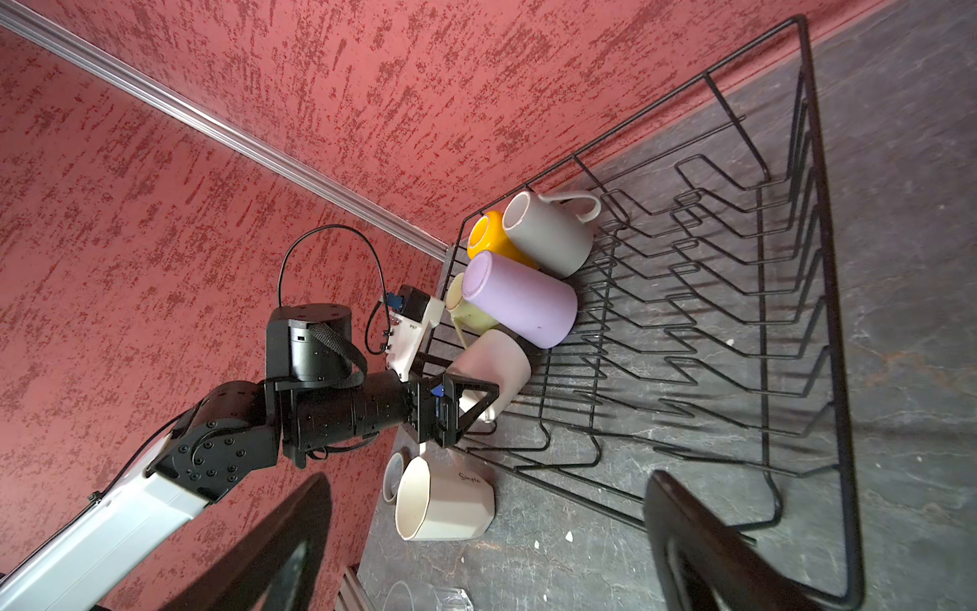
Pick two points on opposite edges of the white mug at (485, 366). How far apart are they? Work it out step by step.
Actual span ≈ 7.8 cm
Edge pixels: (468, 348), (513, 397)
Span in pixels = √((513 - 468)² + (397 - 348)²) = 67 px
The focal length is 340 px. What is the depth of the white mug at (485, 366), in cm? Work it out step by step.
Depth = focal length · actual span / span in pixels = 340 · 7.8 / 67 = 39.6 cm
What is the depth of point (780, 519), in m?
0.239
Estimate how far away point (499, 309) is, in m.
0.391
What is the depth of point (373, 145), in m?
0.659
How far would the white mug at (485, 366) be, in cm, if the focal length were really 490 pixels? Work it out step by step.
Depth = focal length · actual span / span in pixels = 490 · 7.8 / 67 = 57.0 cm
